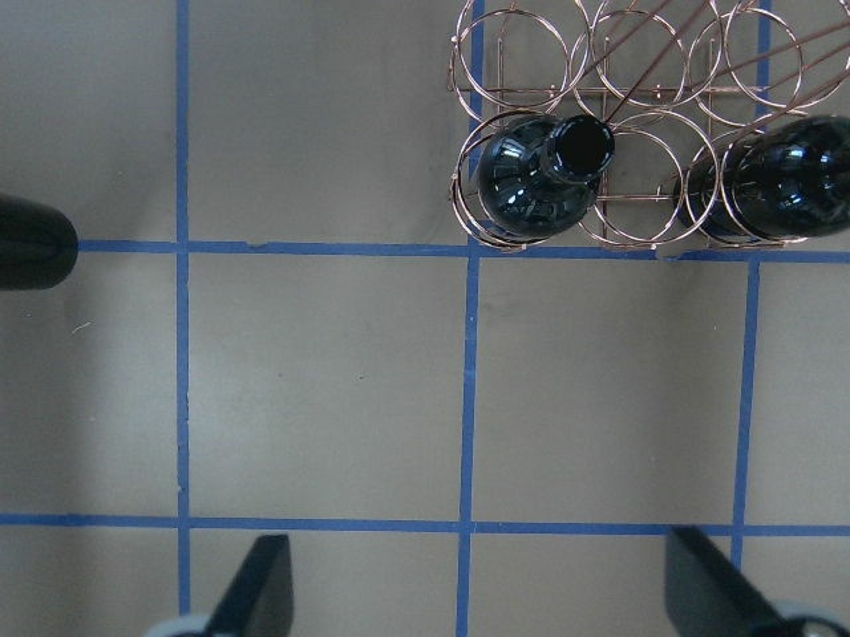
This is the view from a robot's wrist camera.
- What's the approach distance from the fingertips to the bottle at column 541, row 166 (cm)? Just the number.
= 14.1
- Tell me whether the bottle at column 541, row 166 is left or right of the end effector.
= right
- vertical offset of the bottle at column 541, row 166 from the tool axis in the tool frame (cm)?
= 11.8 up
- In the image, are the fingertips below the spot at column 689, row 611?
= no
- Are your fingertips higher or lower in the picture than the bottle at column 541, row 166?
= lower
